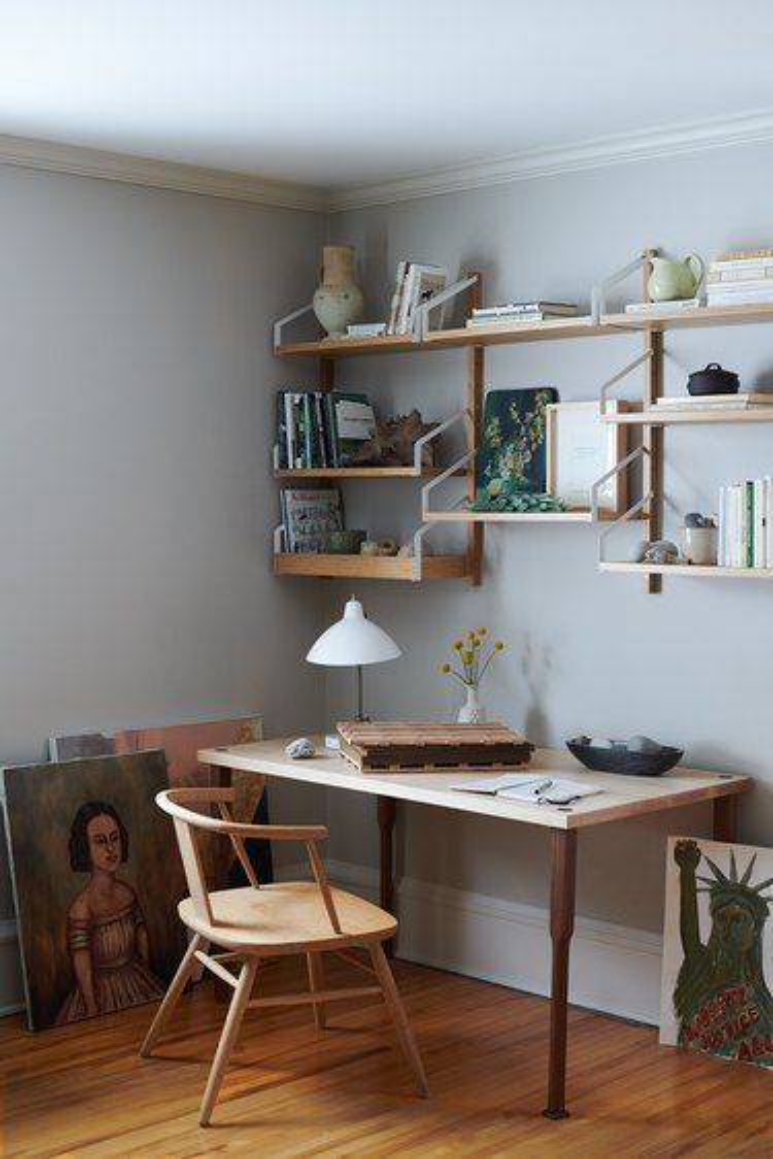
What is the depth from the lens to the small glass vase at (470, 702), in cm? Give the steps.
Edges: (471, 685), (471, 723)
Real size across the line of sight ≈ 11.1 cm
Size in the image = 723 - 685 = 38 px
Focal length ≈ 1630 px
Depth = focal length * real size / size in the image = 1630 * 11.1 / 38 = 476.1 cm
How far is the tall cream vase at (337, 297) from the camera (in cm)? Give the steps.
Edges: (336, 245), (336, 338)
Real size across the line of sight ≈ 29.0 cm
Size in the image = 338 - 245 = 93 px
Depth = focal length * real size / size in the image = 1630 * 29.0 / 93 = 508.3 cm
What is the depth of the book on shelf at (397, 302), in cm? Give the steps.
Edges: (404, 260), (390, 334)
Real size across the line of sight ≈ 22.7 cm
Size in the image = sqrt((404 - 390)^2 + (334 - 260)^2) = 75 px
Depth = focal length * real size / size in the image = 1630 * 22.7 / 75 = 493.3 cm
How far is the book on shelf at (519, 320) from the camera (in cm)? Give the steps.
Edges: (468, 320), (569, 319)
Real size across the line of sight ≈ 28.4 cm
Size in the image = sqrt((569 - 468)^2 + (320 - 319)^2) = 101 px
Depth = focal length * real size / size in the image = 1630 * 28.4 / 101 = 458.3 cm
